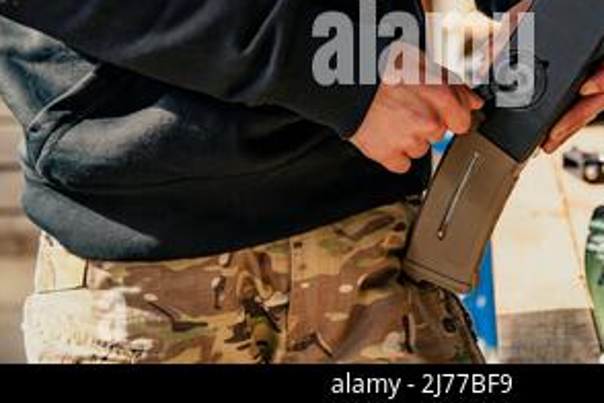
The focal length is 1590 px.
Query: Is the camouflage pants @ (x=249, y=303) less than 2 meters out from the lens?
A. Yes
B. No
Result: A.
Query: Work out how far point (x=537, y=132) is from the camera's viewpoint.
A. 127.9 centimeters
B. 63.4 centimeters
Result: A.
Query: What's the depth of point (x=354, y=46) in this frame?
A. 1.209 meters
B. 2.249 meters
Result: A.
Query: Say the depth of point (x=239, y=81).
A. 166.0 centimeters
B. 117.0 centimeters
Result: B.
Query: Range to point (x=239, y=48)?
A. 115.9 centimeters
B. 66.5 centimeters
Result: A.
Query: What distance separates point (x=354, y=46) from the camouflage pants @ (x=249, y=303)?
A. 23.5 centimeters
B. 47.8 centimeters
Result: A.
